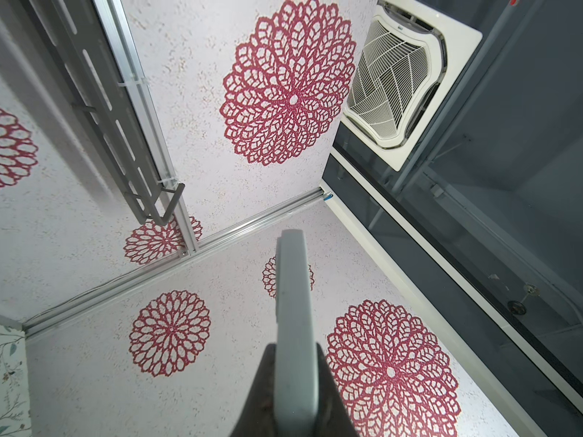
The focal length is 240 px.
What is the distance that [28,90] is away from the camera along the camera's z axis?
0.34 meters

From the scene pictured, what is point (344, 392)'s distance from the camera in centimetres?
65.2

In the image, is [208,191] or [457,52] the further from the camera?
[457,52]

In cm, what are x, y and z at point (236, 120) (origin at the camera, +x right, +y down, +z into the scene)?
(-12.6, -20.9, 55.6)

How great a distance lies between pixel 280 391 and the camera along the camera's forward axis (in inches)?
2.50

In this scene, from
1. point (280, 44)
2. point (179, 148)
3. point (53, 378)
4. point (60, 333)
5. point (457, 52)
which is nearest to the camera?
point (280, 44)

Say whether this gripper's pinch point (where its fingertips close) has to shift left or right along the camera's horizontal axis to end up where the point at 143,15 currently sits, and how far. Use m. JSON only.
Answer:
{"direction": "left", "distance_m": 0.211}

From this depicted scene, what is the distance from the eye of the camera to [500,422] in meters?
0.66

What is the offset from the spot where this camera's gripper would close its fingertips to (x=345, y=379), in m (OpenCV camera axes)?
(0.148, 0.359, 0.574)

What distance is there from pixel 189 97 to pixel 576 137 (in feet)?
8.00

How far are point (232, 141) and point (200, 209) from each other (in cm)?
21.7

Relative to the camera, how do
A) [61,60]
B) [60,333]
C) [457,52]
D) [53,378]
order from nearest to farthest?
[61,60], [53,378], [60,333], [457,52]

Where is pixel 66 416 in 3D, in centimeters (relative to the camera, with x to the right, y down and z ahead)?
(-50.7, 42.0, 55.7)

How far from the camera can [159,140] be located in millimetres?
453

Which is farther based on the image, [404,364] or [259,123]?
[404,364]

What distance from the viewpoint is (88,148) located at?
0.44m

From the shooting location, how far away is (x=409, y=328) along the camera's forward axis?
0.77m

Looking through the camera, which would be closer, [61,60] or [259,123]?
[61,60]

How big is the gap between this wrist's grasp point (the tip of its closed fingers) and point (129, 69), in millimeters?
438

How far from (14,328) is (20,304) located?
56 millimetres

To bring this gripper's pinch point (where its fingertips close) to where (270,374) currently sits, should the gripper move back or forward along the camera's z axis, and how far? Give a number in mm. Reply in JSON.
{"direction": "back", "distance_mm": 25}

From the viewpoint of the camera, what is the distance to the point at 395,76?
1.70m

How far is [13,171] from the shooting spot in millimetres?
399

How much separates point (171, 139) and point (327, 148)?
49.7cm

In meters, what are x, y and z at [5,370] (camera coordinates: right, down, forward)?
(-0.563, 0.282, 0.486)

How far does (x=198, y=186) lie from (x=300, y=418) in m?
0.63

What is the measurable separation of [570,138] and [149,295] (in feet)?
8.58
